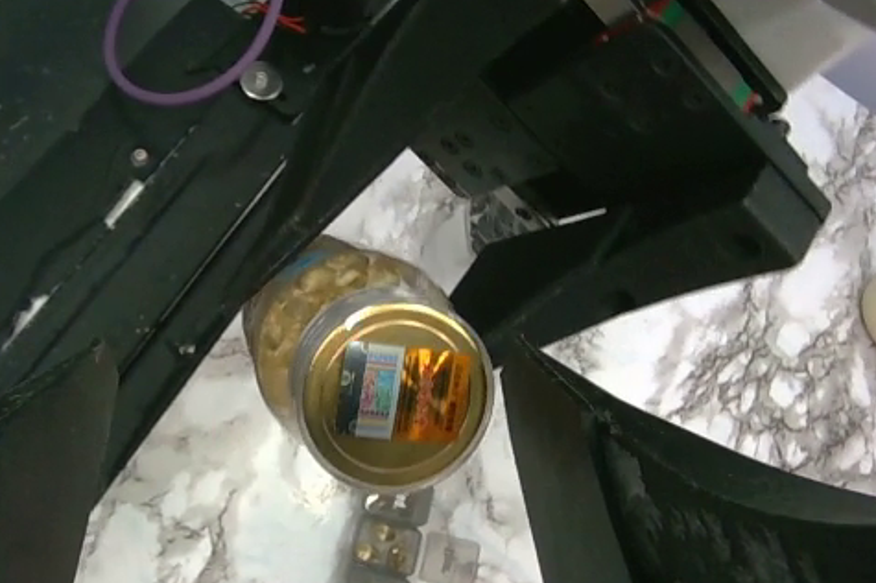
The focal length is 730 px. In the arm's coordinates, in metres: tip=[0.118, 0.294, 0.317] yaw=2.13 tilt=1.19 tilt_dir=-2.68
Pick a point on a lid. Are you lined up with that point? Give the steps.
Lid: pixel (377, 340)
Going straight down, the gripper lands at: (305, 367)
Gap right in the image ≈ 0.010 m
Gap up in the image ≈ 0.002 m
Image right, in the arm's axes = (cos(yaw), sin(yaw)) = (cos(2.13), sin(2.13)) = (-0.531, 0.848)
Image up, in the arm's axes = (-sin(yaw), cos(yaw)) = (-0.848, -0.531)
Move = gap right × image right + gap up × image up = 0.010 × (-0.531, 0.848) + 0.002 × (-0.848, -0.531) = (-0.007, 0.007) m
New position = tip + move = (0.118, 0.294) + (-0.007, 0.007) = (0.111, 0.301) m
Distance to move = √((-0.007)² + 0.007²) = 0.010 m
Lined up (within 0.02 m)? 0.010 < 0.02, so yes
